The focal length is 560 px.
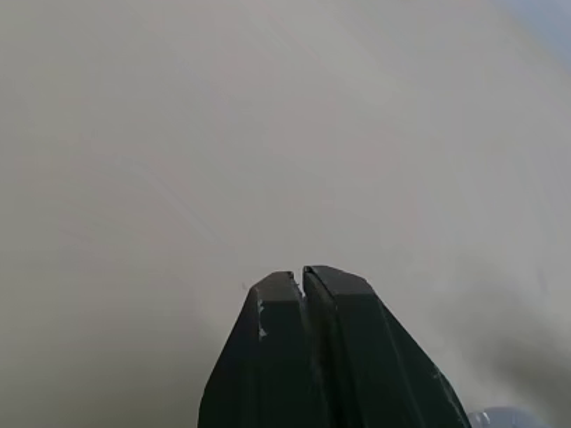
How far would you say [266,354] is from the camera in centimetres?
7.0

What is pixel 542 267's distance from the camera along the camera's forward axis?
14.03 inches

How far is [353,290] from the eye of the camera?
83 millimetres

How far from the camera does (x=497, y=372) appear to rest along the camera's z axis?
268 millimetres

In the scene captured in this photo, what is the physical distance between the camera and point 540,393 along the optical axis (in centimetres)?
27.6

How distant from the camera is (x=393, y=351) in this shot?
0.235ft

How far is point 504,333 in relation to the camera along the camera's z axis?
0.949 ft

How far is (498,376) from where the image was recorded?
0.267 m
